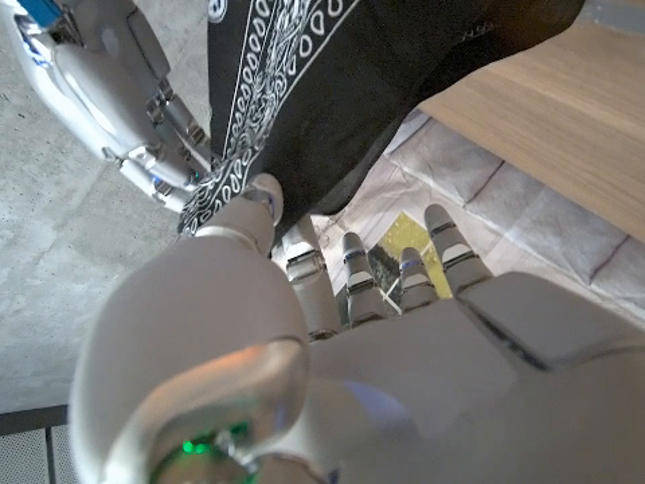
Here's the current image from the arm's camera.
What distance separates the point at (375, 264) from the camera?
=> about 53.3 centimetres
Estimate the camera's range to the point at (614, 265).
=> about 37.1 centimetres
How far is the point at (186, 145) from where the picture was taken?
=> about 28.7 centimetres
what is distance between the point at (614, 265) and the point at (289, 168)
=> about 45.7 centimetres
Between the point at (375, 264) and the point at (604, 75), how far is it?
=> about 35.6 centimetres
